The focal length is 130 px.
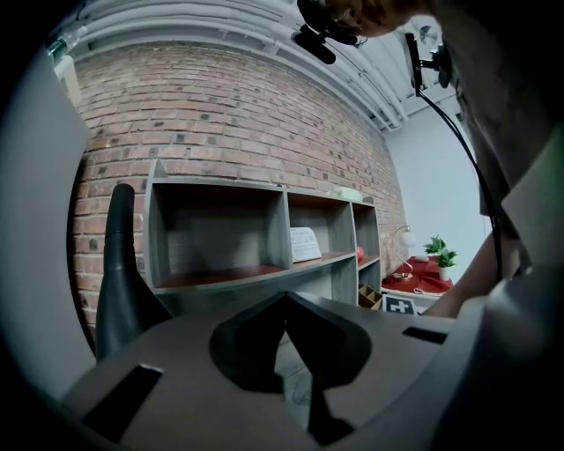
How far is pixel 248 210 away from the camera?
1.416 ft

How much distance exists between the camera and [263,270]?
34.0 centimetres

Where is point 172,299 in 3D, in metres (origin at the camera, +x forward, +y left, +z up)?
(0.268, 0.289, -0.197)

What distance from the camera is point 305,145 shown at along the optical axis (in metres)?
0.62

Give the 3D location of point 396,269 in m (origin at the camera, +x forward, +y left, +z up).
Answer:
(1.027, -1.131, -0.430)

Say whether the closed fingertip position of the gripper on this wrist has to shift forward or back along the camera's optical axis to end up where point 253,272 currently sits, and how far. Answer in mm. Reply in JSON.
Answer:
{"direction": "forward", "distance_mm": 217}

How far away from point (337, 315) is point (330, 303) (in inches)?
0.80

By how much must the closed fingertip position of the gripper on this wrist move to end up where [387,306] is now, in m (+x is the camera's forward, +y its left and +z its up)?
(0.070, -0.184, -0.091)

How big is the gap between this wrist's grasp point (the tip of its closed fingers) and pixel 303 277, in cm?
43.8

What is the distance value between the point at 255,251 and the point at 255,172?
291 mm

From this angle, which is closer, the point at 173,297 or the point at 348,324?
the point at 348,324

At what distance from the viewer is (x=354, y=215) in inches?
28.66

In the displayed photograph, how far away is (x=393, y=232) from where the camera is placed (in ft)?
3.63

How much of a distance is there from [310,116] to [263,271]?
0.91m

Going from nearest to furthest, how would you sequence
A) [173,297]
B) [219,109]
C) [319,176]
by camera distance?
[173,297], [219,109], [319,176]

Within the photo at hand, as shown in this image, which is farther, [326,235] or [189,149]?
[326,235]

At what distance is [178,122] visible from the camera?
13.51 inches

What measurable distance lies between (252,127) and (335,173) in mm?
504

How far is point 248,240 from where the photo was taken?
0.42 meters

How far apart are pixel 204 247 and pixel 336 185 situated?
2.281ft

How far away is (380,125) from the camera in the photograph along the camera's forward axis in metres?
1.53

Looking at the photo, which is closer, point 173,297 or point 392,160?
point 173,297

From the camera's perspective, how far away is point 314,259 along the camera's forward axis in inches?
17.18

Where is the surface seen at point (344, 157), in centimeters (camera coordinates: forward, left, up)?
(78.8, -42.7, 46.7)

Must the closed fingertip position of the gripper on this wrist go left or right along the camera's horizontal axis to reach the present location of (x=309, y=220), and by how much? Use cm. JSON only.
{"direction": "right", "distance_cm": 11.5}

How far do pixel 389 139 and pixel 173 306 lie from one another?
285.4cm

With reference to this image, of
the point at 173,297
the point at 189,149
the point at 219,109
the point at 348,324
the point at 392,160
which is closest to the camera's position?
the point at 348,324
